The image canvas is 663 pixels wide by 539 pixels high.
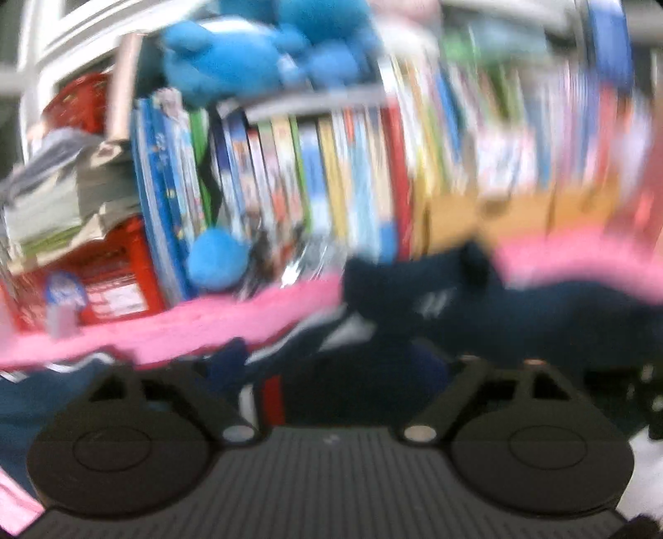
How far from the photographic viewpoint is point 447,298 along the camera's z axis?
0.946ft

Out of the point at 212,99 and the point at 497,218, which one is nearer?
the point at 212,99

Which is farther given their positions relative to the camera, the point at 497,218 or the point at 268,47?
the point at 497,218

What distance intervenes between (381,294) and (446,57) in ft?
1.412

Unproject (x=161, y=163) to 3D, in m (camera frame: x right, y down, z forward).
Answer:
(-0.205, -0.128, 0.325)

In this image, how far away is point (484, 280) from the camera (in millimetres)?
278

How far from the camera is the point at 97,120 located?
11.56 inches

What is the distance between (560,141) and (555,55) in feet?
0.782

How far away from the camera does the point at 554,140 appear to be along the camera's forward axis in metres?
0.391

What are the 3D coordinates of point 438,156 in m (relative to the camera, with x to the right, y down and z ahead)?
(0.165, -0.171, 0.434)

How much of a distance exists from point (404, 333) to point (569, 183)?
1.521 ft

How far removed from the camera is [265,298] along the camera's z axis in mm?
372

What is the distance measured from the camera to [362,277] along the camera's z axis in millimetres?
307

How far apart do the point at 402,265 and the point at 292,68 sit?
29.1cm

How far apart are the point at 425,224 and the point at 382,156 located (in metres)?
0.108

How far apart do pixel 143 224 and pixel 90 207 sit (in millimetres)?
76

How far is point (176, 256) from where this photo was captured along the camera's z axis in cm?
36.8

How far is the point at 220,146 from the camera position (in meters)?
0.355

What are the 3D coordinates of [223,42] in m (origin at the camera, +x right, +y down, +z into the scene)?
(-0.130, -0.278, 0.290)

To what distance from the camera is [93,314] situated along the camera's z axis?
1.172 feet

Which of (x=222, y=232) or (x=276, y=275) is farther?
(x=276, y=275)
